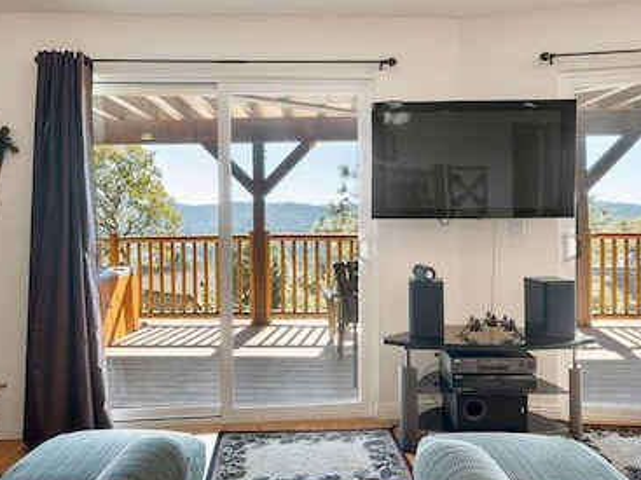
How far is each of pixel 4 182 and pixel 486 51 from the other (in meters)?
2.80

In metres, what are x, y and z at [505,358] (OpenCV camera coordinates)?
(0.91, 0.58, 2.68)

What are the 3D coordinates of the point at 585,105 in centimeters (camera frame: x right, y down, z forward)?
(153, -78, 314)

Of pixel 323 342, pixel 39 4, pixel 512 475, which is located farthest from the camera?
pixel 323 342

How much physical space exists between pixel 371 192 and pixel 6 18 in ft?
7.31

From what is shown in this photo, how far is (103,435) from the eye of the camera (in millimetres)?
1902

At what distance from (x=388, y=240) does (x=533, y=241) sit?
822mm

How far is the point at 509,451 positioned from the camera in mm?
1788

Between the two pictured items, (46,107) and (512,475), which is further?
(46,107)

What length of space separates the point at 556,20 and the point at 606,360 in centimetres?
219

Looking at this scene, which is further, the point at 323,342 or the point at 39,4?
the point at 323,342

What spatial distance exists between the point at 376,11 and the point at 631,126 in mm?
1618

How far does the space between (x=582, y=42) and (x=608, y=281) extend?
1.75 meters

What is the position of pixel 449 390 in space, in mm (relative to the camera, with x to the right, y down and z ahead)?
(642, 749, 2709)

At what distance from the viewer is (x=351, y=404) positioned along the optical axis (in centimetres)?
318

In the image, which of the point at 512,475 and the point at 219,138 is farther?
the point at 219,138

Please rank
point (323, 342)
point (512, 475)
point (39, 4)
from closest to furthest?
point (512, 475)
point (39, 4)
point (323, 342)

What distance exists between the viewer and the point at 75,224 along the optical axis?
273cm

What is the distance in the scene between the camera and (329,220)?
3227 mm

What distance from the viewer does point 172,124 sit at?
10.0ft

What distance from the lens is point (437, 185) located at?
2.92 m

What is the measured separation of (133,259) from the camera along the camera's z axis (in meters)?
3.25

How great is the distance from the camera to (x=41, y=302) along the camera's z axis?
2.72 meters
